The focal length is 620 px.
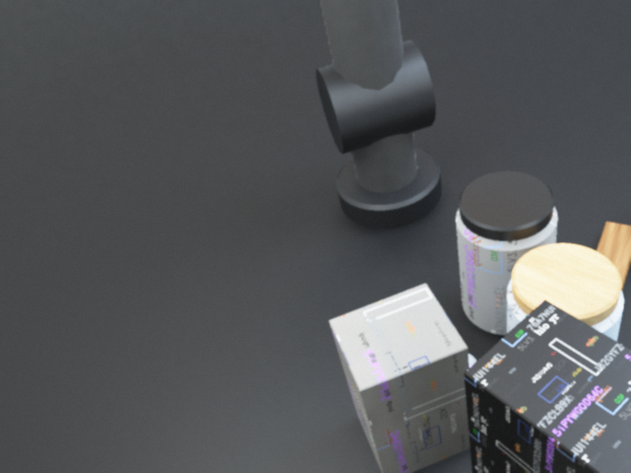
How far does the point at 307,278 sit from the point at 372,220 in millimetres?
98

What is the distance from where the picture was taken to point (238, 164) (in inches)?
33.52

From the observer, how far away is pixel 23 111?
3.675 feet

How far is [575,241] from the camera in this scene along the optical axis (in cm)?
62.2

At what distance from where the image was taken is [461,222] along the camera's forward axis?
1.671 feet

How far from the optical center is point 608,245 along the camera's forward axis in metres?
0.589

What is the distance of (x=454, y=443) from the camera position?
0.477 metres

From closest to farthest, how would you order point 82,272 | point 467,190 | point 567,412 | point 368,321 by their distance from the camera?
1. point 567,412
2. point 368,321
3. point 467,190
4. point 82,272

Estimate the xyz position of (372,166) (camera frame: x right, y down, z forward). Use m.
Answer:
(0.061, -0.076, 0.665)

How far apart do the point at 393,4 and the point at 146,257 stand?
0.406m

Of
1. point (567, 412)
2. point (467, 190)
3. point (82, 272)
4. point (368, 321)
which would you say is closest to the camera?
point (567, 412)

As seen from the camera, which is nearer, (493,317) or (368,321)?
(368,321)

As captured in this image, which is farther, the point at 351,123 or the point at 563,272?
the point at 351,123

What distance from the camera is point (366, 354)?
41.6 cm

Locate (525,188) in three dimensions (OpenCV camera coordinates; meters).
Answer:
(0.169, -0.038, 0.499)

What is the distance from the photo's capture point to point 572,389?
0.913ft

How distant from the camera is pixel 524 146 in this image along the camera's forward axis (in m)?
0.750

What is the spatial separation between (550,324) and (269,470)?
0.975 feet

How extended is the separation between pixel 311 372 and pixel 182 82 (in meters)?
0.673

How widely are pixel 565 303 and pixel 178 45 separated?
3.177ft

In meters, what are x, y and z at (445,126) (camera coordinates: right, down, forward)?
(0.170, -0.144, 0.814)

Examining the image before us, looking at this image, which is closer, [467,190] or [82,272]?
[467,190]

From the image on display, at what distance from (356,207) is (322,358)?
0.183 metres
